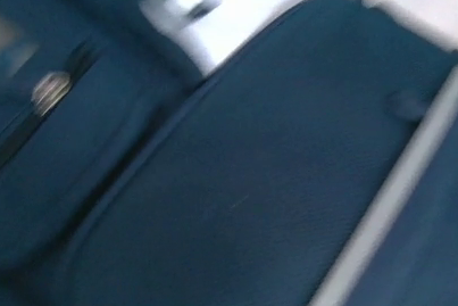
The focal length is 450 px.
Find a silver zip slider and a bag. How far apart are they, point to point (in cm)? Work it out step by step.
Silver zip slider: at (50, 90), depth ~ 20.5 cm
Bag: at (189, 158), depth ~ 19.8 cm
Gap across the image ~ 7.3 cm
Depth gap = 20.5 - 19.8 = 0.7 cm
Distance = sqrt(gap across the image**2 + depth gap**2) = sqrt(7.3**2 + 0.7**2) = 7.3 cm
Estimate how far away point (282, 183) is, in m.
0.207
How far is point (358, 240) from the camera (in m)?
0.200
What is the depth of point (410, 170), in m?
0.217
